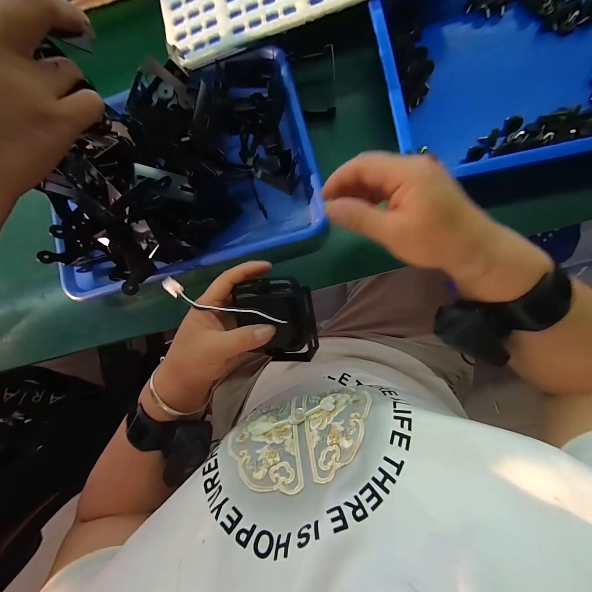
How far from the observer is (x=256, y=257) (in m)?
0.333

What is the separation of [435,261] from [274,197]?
0.663 feet

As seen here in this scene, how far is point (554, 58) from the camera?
1.006 feet

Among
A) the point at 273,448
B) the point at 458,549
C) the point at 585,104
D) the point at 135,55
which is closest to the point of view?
the point at 458,549

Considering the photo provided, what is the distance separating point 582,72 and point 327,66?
28.2cm

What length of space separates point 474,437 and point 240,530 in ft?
0.547

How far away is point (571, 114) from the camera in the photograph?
282mm

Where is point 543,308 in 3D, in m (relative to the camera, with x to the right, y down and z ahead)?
(0.177, 0.009, 0.192)

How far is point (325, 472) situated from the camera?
201mm

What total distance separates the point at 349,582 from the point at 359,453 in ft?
0.219

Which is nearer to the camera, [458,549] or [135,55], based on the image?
[458,549]

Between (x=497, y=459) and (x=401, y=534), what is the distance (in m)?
0.074

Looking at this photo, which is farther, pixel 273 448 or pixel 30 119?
pixel 273 448

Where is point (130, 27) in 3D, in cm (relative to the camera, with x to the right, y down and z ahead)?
(-25.8, -41.9, 41.8)

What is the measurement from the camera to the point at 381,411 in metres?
0.216

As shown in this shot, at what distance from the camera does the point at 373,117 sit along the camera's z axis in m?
0.342

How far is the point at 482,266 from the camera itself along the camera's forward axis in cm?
18.5

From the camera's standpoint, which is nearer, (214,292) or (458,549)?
(458,549)

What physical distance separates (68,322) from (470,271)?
436 millimetres

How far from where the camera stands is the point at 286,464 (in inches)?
8.36

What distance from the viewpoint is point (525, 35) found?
0.316 m

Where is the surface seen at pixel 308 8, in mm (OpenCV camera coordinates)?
(14, -312, 291)

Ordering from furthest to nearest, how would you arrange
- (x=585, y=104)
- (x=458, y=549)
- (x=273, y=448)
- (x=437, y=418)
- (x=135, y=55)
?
(x=135, y=55)
(x=585, y=104)
(x=273, y=448)
(x=437, y=418)
(x=458, y=549)
